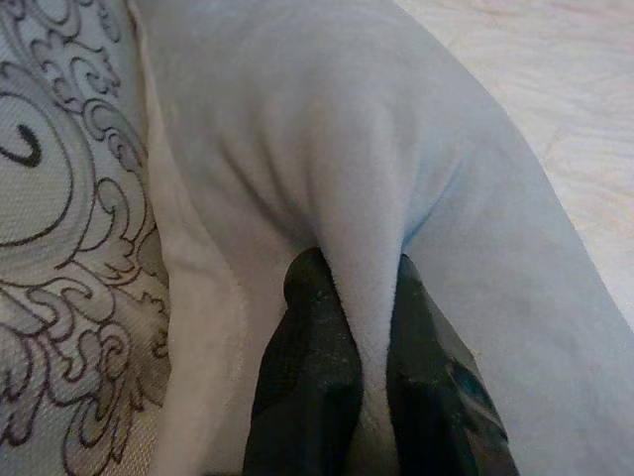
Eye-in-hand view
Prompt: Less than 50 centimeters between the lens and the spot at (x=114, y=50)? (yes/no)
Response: yes

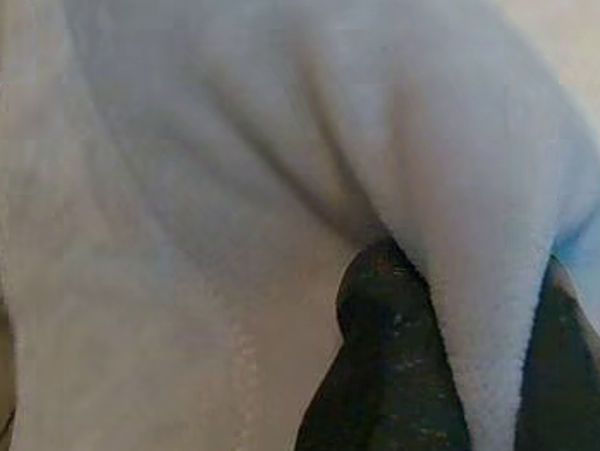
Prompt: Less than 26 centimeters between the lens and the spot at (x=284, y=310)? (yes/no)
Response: yes

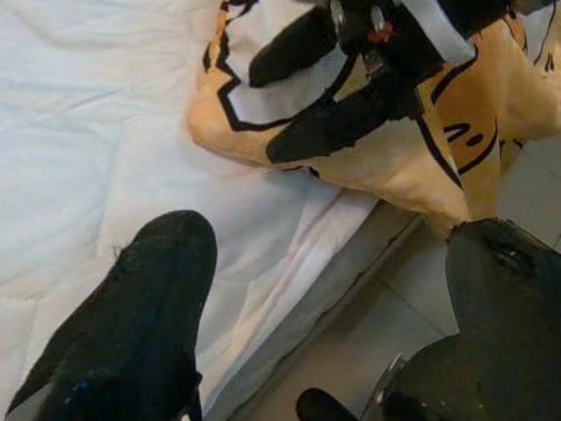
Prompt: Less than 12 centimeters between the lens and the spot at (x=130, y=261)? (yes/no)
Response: yes

